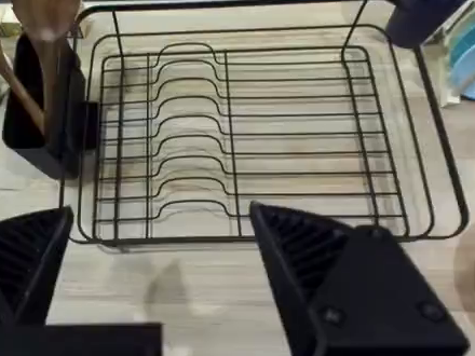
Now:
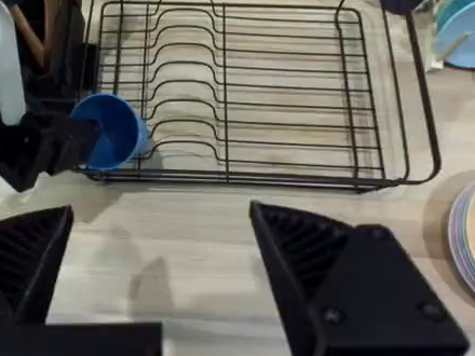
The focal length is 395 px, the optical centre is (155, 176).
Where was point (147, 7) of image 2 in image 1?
[147, 58]
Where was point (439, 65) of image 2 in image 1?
[456, 99]
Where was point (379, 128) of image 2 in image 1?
[397, 172]
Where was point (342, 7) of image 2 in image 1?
[348, 45]
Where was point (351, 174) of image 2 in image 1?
[371, 223]
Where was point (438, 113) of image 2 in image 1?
[458, 151]
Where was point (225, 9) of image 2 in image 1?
[226, 55]
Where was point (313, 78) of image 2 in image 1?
[323, 121]
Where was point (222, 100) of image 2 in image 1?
[230, 152]
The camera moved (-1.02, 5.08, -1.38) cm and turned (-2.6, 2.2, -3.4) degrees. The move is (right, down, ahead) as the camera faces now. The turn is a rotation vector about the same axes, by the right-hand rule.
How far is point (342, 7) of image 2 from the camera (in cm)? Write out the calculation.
Match in image 1: (348, 45)
Lens distortion: small
With the camera's turn undone = (348, 45) rotated by (2.6, -2.2, 3.4) degrees = (340, 39)
Parallax in y = 39 - 7 = 32 px
Pixels from centre = 39 - 176 = -137 px
Depth = (focal length · move down - pixels from centre · move ahead) / parallax = (395 · 5.08 - (-137) · (-1.38)) / 32 = (2006.6 - 189.06) / 32 = 1817.54 / 32 = 56.8 cm
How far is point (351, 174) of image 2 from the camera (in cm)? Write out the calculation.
Match in image 1: (371, 223)
Lens distortion: small
With the camera's turn undone = (371, 223) rotated by (2.6, -2.2, 3.4) degrees = (348, 216)
Parallax in y = 216 - 174 = 42 px
Pixels from centre = 216 - 176 = 40 px
Depth = (focal length · move down - pixels from centre · move ahead) / parallax = (395 · 5.08 - 40 · (-1.38)) / 42 = (2006.6 - (-55.2)) / 42 = 2061.8 / 42 = 49.1 cm
